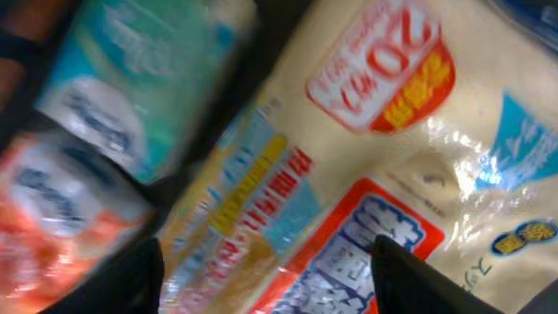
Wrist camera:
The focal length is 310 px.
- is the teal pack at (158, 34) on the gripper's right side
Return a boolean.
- False
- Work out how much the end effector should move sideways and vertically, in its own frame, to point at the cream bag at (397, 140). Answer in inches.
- 1.5 inches right, then 1.3 inches up
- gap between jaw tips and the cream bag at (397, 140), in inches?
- 2.1 inches
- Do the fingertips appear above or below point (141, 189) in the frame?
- Below
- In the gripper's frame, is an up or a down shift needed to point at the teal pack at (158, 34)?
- Up
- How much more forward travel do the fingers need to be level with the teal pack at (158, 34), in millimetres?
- 31 millimetres
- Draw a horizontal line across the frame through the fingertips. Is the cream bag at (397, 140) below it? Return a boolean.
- False
